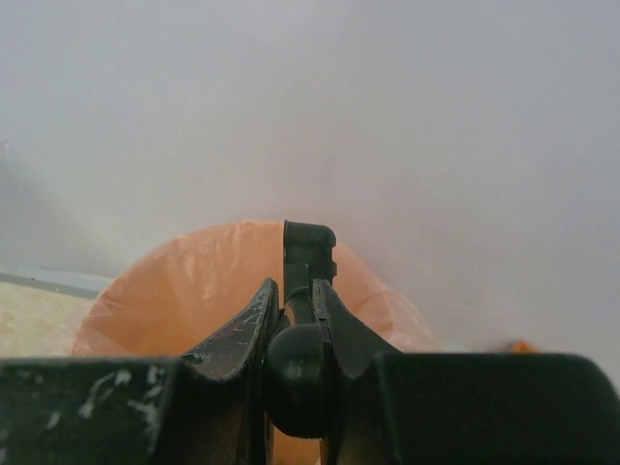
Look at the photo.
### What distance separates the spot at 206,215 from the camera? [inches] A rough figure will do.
18

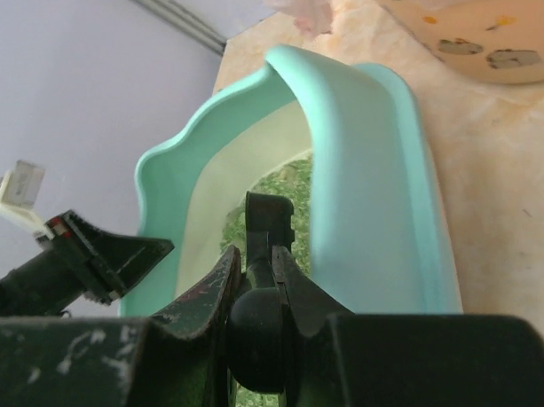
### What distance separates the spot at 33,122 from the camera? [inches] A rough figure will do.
23

